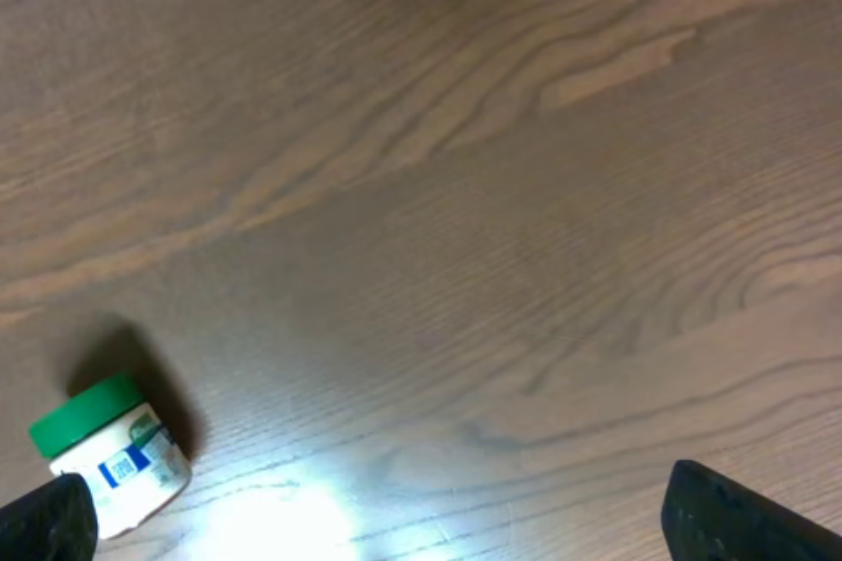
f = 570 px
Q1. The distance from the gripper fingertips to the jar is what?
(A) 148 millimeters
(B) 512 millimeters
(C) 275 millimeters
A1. (C) 275 millimeters

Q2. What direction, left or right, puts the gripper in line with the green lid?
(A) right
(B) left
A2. (B) left

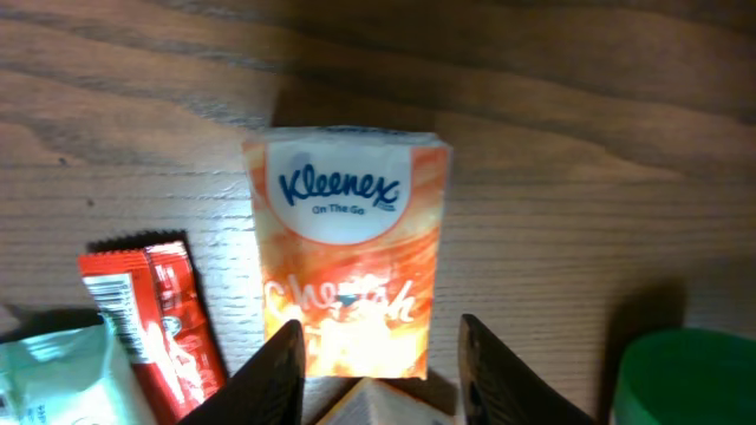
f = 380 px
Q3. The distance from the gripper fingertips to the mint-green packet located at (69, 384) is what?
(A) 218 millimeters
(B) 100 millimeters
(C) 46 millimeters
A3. (B) 100 millimeters

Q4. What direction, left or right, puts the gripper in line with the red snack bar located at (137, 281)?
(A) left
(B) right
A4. (A) left

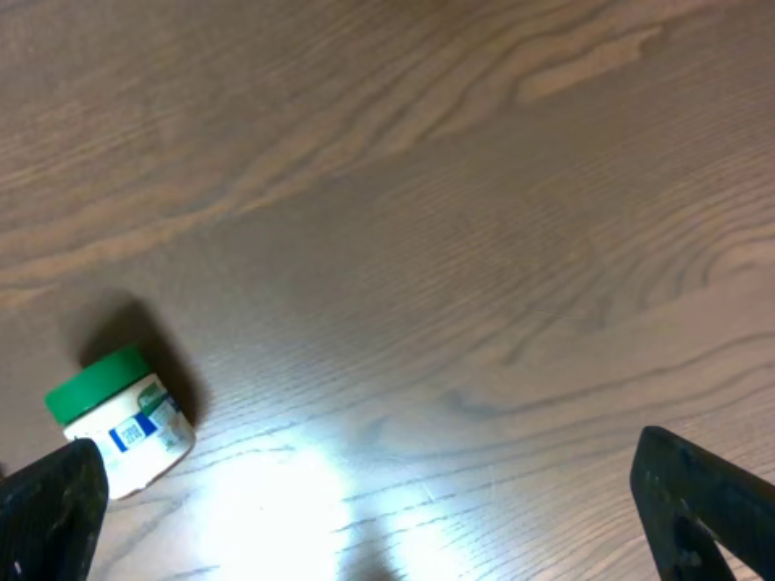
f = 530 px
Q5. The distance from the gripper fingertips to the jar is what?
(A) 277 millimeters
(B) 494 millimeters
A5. (A) 277 millimeters

